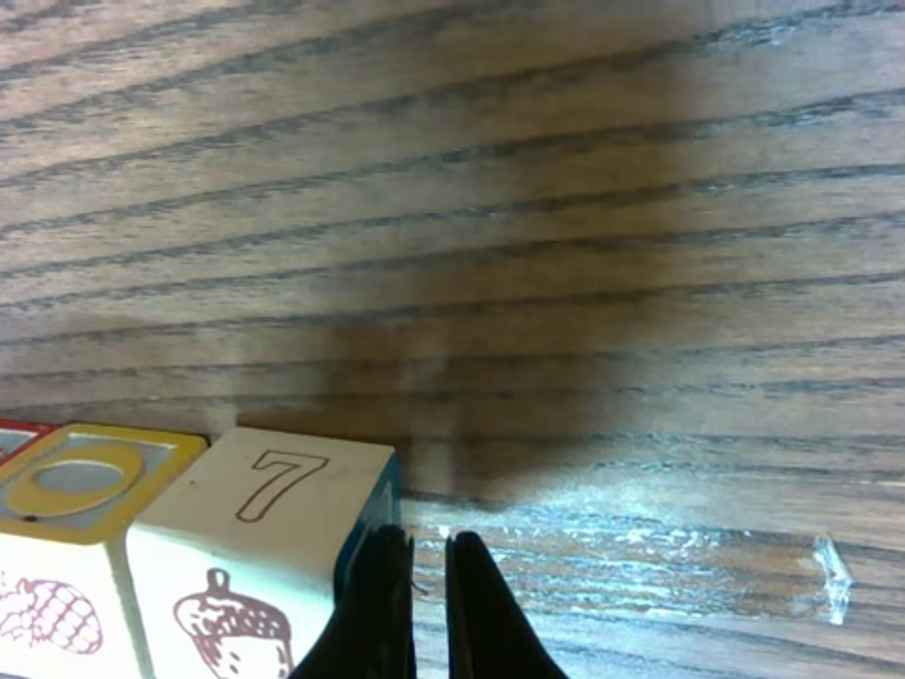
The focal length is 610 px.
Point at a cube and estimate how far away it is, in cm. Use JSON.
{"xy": [247, 536], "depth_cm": 8.3}
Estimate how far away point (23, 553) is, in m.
0.087
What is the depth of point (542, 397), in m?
0.095
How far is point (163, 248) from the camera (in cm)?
9.9
